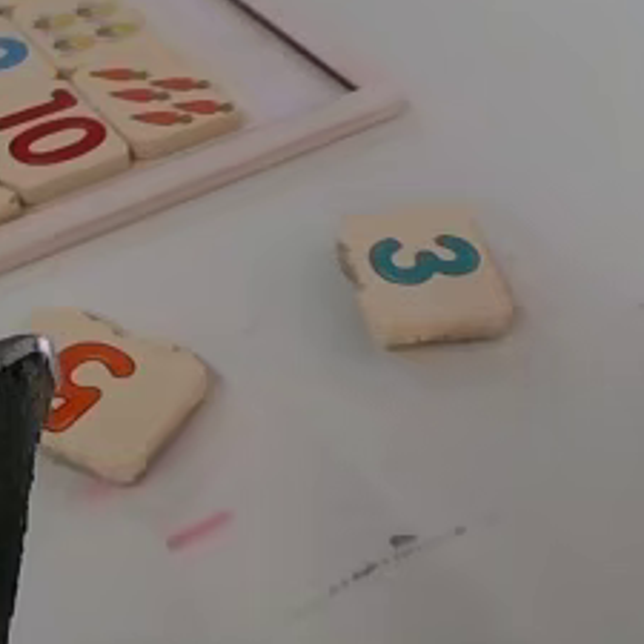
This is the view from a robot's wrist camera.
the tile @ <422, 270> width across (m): 0.03
